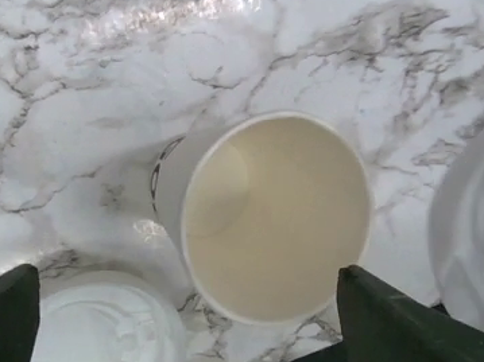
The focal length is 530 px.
[request] If this photo were flipped top to bottom, would the cup appear to the left or right of the lid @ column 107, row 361?
[reply] right
[request] Where, right or left, would the lid be in a top-bottom flipped copy of the picture?
[reply] left
